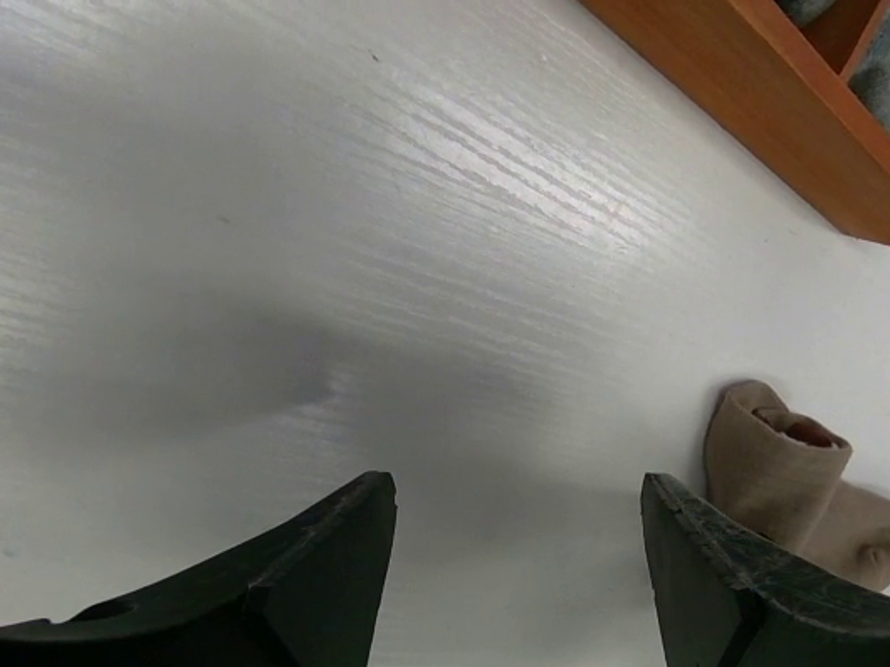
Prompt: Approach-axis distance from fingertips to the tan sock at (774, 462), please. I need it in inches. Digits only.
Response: 1.9

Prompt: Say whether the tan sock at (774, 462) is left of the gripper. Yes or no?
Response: No.

